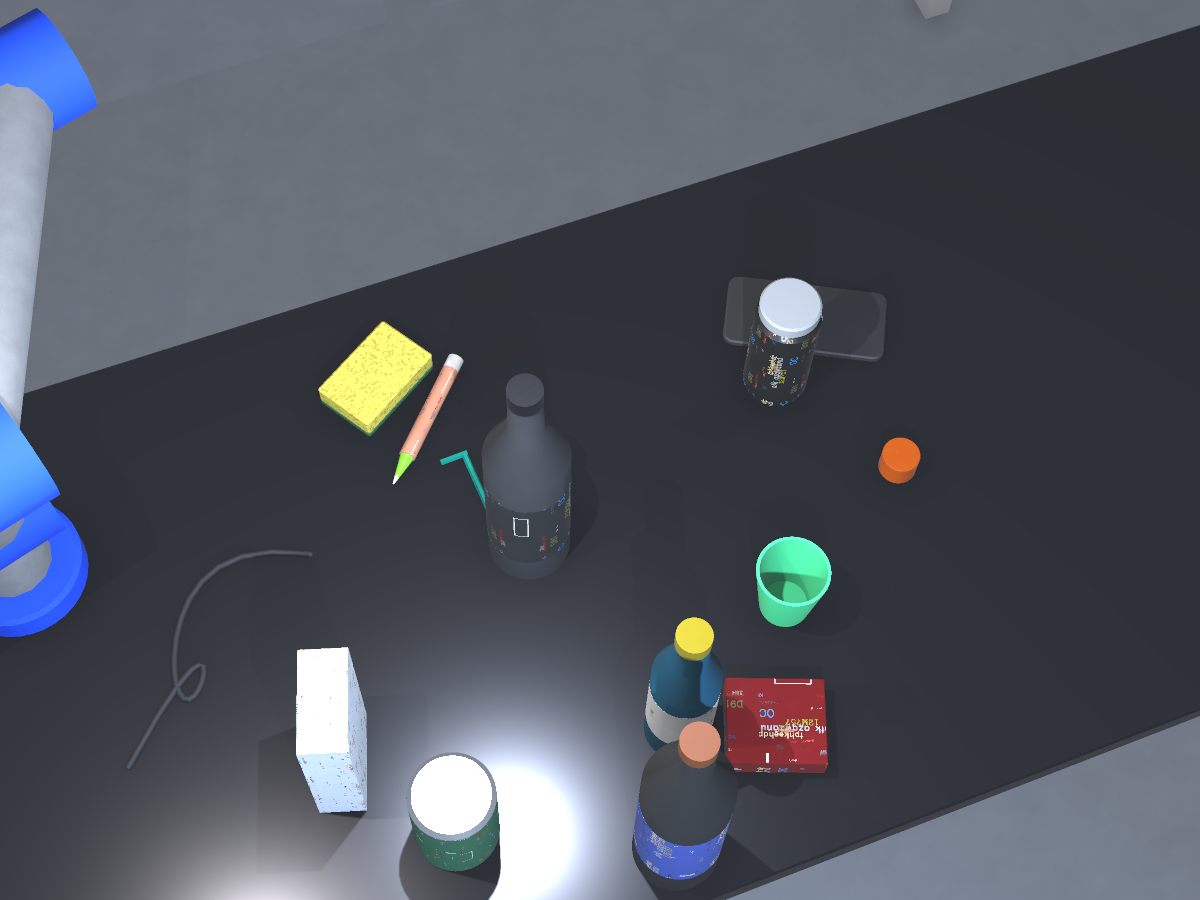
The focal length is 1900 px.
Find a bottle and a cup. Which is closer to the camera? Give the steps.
Bottle: at (527, 485), depth ≈ 157.5 cm
Cup: at (791, 579), depth ≈ 174.5 cm
Comparison: 157.5 < 174.5
Closer to the camera: bottle
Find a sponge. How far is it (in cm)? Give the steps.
Pixel: (376, 378)
Edges: (341, 416), (411, 340)
Apparent size = sqrt((411 - 341)^2 + (416 - 340)^2) = 103 px
True size ≈ 10.1 cm
Distance from the camera = focal length * true size / apparent size = 1900 * 10.1 / 103 = 186.3 cm
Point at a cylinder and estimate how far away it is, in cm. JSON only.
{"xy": [899, 460], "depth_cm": 178.1}
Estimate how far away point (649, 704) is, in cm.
160.8
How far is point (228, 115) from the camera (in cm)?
278.6
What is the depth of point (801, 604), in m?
1.662
